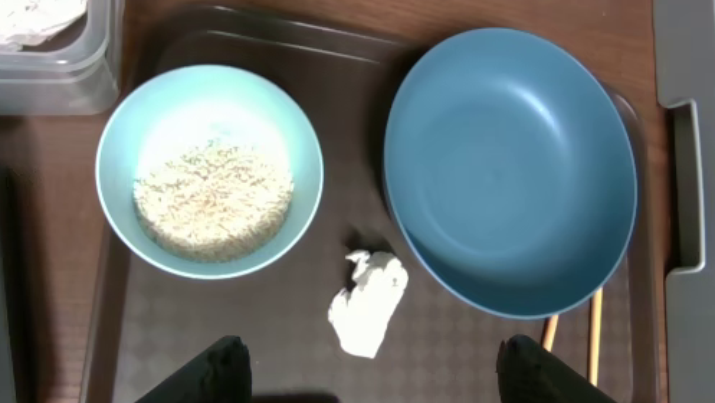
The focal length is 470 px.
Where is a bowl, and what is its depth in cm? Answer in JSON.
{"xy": [203, 102], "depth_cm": 28.5}
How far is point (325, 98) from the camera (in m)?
0.333
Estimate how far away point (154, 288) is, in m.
0.280
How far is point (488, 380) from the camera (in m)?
0.338
